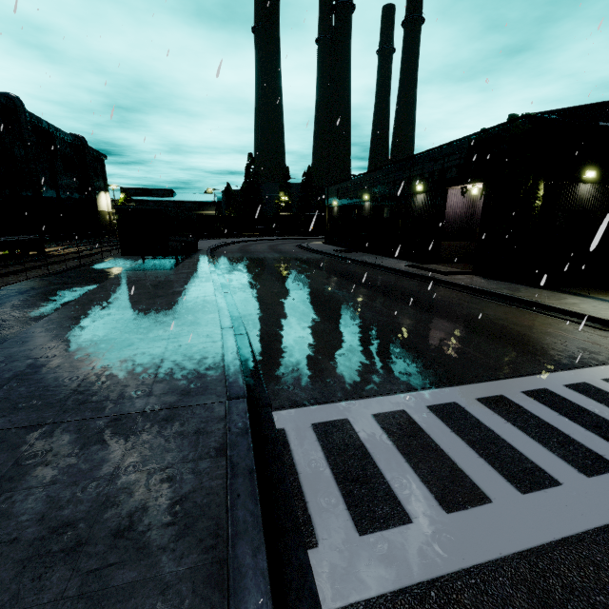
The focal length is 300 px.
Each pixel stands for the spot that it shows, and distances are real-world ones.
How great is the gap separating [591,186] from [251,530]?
74.0ft

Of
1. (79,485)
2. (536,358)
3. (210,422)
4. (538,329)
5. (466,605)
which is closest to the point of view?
(466,605)

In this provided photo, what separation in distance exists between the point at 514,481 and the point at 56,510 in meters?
5.21

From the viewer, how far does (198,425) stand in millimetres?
4395

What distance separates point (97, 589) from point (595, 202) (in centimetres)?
2401

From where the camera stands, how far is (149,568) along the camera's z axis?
8.46ft

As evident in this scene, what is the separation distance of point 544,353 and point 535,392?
244 centimetres

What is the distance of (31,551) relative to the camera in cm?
270

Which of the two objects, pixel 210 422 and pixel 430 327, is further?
pixel 430 327

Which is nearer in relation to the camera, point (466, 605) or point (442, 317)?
point (466, 605)

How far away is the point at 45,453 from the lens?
384 centimetres

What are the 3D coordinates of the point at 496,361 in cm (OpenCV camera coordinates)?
(453, 134, 720)

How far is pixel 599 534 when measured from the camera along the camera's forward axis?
10.4 feet

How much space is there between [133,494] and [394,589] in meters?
2.74

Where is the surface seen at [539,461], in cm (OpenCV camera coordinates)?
(319, 214, 414)

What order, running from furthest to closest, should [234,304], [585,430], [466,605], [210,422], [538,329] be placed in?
[234,304] > [538,329] > [585,430] > [210,422] > [466,605]

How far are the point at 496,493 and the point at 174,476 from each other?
3813 millimetres

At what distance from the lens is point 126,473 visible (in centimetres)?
355

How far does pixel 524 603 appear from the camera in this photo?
2.59 m

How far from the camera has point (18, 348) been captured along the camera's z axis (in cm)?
695

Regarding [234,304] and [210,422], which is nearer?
[210,422]

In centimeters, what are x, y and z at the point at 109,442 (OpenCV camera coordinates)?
(-259, 183, 405)

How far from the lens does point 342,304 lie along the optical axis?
1220 cm
